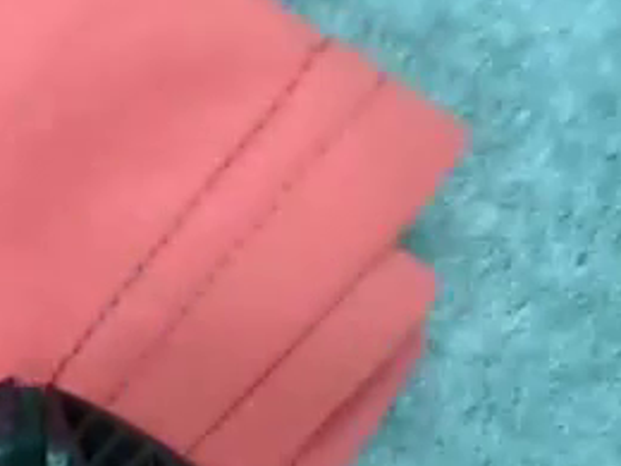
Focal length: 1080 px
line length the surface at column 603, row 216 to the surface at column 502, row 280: 0.016 m.
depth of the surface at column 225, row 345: 0.133 m.
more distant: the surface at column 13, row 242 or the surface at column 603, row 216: The surface at column 603, row 216.
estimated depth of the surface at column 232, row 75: 0.129 m.
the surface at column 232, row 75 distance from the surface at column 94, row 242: 0.026 m.
